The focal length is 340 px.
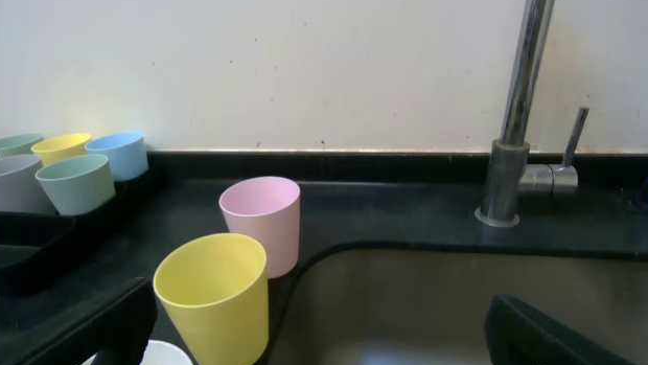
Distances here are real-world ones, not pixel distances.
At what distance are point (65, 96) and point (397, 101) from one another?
514 mm

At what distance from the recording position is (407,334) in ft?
0.916

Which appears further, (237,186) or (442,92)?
(442,92)

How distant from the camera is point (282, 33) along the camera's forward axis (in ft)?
1.444

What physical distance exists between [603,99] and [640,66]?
46 mm

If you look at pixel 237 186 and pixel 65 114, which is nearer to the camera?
pixel 237 186

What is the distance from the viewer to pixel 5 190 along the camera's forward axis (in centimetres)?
40.0

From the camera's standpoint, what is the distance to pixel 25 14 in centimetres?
48.0

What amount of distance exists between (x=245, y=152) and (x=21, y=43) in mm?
369

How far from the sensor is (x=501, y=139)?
1.213 ft

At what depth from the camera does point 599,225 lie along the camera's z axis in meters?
0.380

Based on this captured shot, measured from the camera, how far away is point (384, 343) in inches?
10.73

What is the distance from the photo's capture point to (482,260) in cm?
35.0

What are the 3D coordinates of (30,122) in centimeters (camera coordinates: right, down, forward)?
(-49.6, -10.1, 56.9)

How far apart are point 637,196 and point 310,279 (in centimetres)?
41.8

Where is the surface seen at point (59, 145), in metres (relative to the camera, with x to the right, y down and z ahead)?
(-0.403, -0.056, 0.512)

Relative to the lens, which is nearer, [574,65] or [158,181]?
[574,65]
